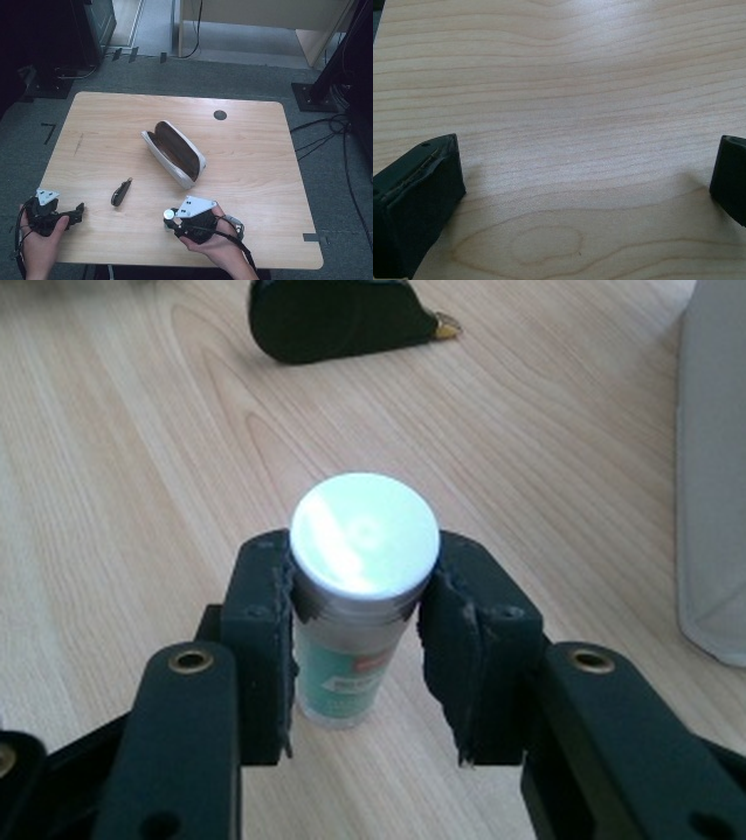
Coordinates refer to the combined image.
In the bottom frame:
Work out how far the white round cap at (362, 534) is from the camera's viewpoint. It's about 9 cm away.
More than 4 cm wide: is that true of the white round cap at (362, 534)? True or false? False
